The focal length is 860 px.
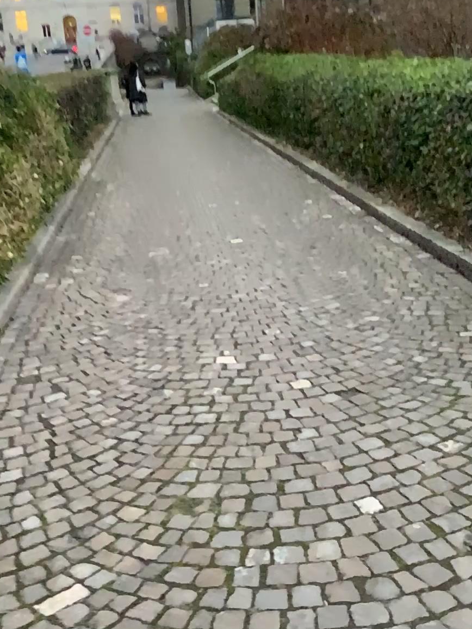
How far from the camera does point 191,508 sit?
9.78ft

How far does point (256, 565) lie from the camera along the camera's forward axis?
2.59 meters

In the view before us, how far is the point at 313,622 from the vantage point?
90.3 inches

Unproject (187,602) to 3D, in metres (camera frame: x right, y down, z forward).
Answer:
(-0.14, 0.82, 2.44)

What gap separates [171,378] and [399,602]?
6.93ft

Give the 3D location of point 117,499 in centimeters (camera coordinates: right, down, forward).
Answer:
(-42, 67, 309)

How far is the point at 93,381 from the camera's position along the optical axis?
4.30m

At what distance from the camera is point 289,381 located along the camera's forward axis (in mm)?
4043

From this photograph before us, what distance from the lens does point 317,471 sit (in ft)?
10.3

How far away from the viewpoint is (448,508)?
2.80 metres

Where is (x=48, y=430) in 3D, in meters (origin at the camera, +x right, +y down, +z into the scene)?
(-0.82, 0.51, 3.75)

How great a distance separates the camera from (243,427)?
361 centimetres

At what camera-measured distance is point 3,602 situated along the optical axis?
8.30 ft
